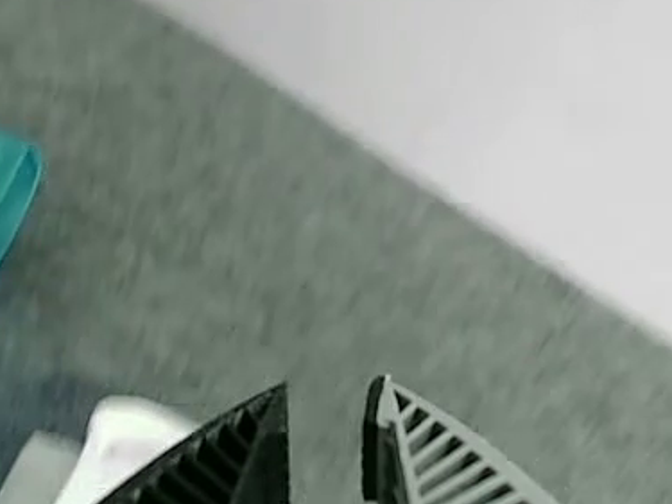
Which is the closer of the two, the point at <563, 246> or the point at <368, 300>?
(a) the point at <368, 300>
(b) the point at <563, 246>
Answer: a
20 centimetres — is the point at <604, 244> closer than that to the camera?
(a) No
(b) Yes
Answer: a
Range to the point at <147, 203>?
(a) 55.6 centimetres
(b) 106.8 centimetres
(c) 205.2 centimetres
(d) 29.0 centimetres
Answer: d
What's the spatial distance between the point at <475, 108> and the point at <577, 438>?
(a) 14.2 centimetres
(b) 26.1 centimetres
Answer: a
How far is the point at <221, 103> from where the picture was taken?
(a) 128.3 centimetres
(b) 64.8 centimetres
(c) 32.7 centimetres
(d) 254.0 centimetres
Answer: c
Is the point at <475, 108> less than 60 centimetres from the camera?
(a) No
(b) Yes
Answer: b
Q: distance between the point at <368, 300> and the point at <604, 244>?
(a) 6.6 centimetres
(b) 22.8 centimetres
(c) 12.2 centimetres
(d) 3.5 centimetres
Answer: c
Camera distance of the point at <577, 438>?
(a) 31.1 centimetres
(b) 93.4 centimetres
(c) 53.9 centimetres
(d) 17.9 centimetres
Answer: a
